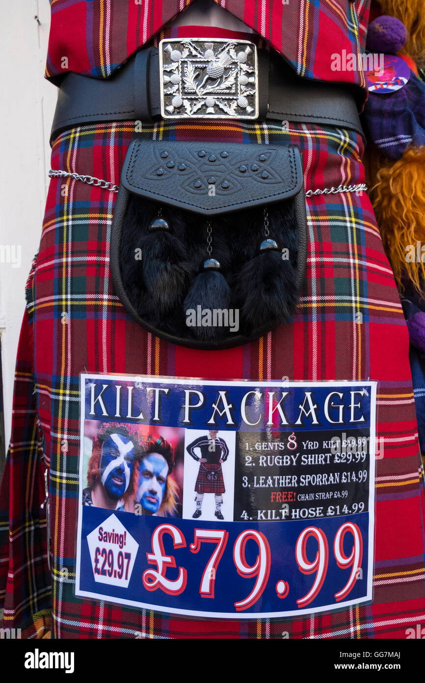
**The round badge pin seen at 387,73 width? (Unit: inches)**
around 2.0 in

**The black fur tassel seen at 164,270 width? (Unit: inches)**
around 1.7 in

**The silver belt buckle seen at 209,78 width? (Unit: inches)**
around 3.6 in

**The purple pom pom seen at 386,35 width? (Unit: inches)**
around 1.8 in

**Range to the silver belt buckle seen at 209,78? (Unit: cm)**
around 52.3 cm

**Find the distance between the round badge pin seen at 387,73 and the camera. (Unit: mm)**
around 651 mm

